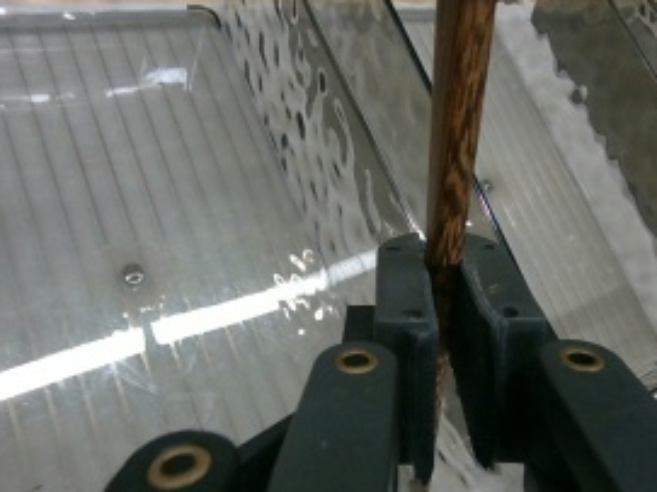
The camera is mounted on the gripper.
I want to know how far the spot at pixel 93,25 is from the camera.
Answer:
249 mm
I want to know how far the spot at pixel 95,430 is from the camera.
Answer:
187 mm
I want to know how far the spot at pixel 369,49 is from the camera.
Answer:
222 mm
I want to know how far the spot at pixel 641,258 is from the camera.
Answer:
286 mm
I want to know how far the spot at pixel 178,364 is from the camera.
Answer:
203 mm
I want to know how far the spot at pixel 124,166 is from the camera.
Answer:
227 mm
